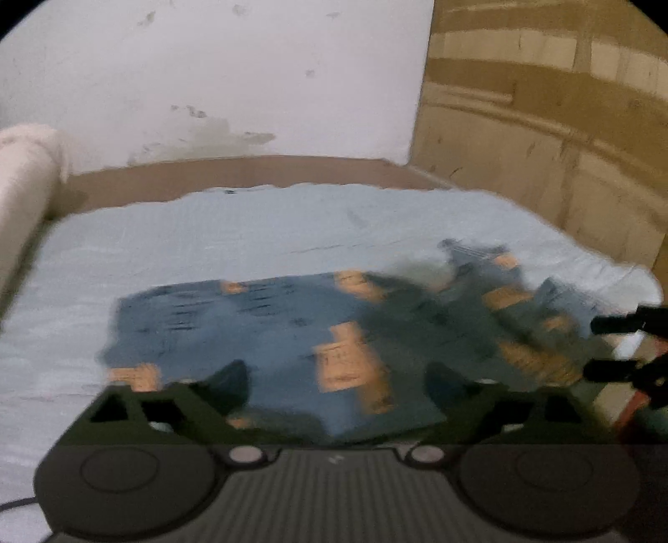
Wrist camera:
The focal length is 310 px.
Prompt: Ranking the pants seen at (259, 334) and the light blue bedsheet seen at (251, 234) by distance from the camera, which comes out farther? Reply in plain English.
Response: Farther: the light blue bedsheet

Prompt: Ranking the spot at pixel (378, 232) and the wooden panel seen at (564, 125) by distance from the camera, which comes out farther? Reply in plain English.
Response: Farther: the wooden panel seen at (564, 125)

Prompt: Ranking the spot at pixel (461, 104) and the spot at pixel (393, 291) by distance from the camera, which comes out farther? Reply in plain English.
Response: Farther: the spot at pixel (461, 104)

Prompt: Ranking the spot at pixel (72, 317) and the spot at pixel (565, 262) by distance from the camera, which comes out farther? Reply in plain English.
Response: Farther: the spot at pixel (565, 262)

